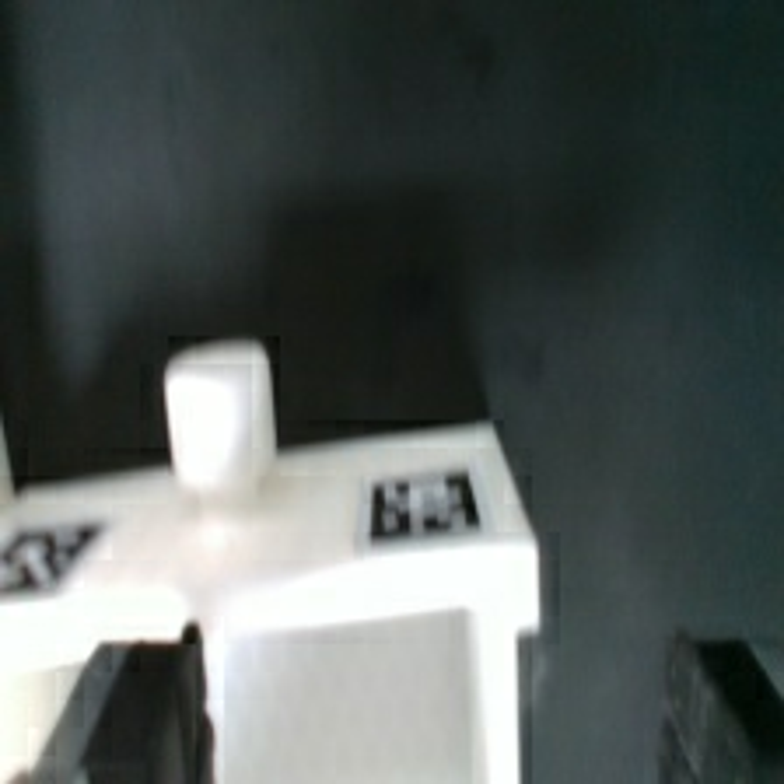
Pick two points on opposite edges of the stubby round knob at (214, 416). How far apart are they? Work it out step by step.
Real span ≈ 1.9 cm
Endpoints: (170, 421), (275, 410)
Span in the image = √((275 − 170)² + (421 − 410)²) = 106 px
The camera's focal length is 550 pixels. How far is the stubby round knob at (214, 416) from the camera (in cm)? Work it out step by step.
Depth = focal length × real span ÷ span in the image = 550 × 1.9 ÷ 106 = 9.9 cm
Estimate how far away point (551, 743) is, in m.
0.14
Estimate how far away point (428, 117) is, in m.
0.12
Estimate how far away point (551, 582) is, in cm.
13.8
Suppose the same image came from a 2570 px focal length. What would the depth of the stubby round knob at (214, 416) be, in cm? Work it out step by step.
Depth = focal length × real span ÷ span in the image = 2570 × 1.9 ÷ 106 = 46.1 cm
